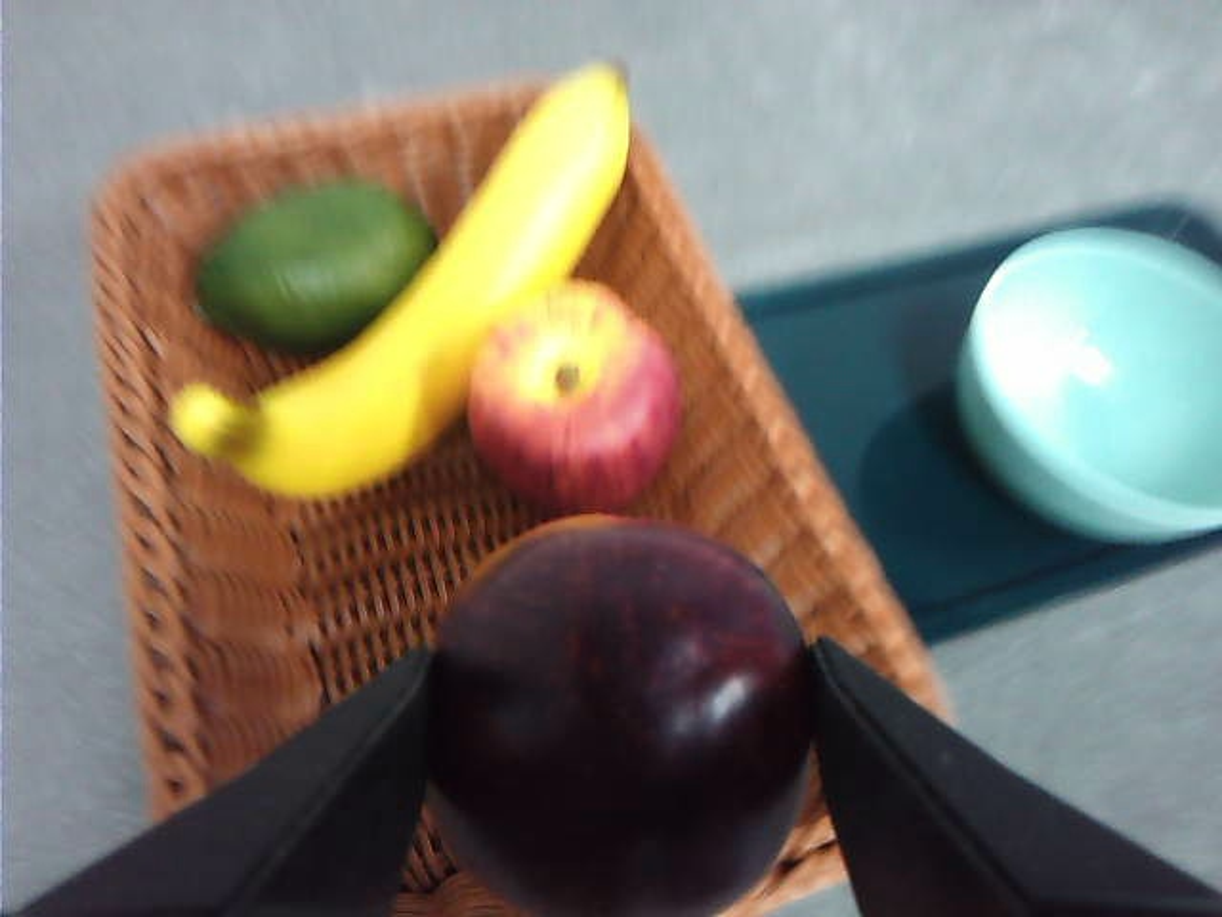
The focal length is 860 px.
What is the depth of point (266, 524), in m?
0.288
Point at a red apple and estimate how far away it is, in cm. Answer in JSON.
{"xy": [575, 392], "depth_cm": 26.3}
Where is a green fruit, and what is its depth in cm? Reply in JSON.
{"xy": [316, 258], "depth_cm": 29.5}
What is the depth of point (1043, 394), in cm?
36.4
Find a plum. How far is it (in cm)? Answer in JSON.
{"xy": [621, 717], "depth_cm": 9.9}
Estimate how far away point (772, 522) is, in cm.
27.3
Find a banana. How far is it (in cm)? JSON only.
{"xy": [442, 308], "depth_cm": 29.5}
